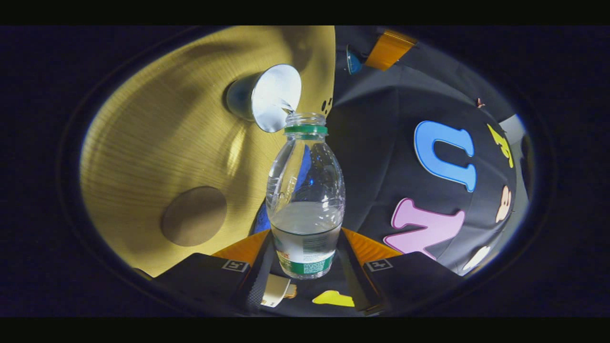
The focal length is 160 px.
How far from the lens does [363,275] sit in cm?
7.2

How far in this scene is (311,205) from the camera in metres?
0.105

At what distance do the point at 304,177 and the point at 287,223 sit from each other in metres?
0.039

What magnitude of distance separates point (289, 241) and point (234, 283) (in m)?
0.061

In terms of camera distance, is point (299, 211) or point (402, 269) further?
point (299, 211)

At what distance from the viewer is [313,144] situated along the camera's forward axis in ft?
0.347

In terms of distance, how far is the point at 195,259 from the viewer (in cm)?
7.0

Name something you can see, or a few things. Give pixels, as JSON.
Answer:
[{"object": "water bottle", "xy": [305, 191]}, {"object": "open teacup", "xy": [273, 98]}, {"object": "round coaster", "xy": [193, 215]}]

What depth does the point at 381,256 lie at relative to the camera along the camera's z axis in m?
0.087

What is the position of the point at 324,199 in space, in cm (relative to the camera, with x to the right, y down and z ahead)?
(1.6, 1.0, 10.5)

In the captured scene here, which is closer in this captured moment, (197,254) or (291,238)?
(197,254)

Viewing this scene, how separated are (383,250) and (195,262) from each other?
128 millimetres

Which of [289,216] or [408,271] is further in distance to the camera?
[289,216]

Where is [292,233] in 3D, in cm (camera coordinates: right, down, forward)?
(-0.6, 3.9, 10.9)

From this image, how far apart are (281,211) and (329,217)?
0.111 feet

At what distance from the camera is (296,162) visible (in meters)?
0.104

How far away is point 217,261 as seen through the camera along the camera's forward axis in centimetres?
7.4

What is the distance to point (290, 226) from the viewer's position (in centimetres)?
10.8
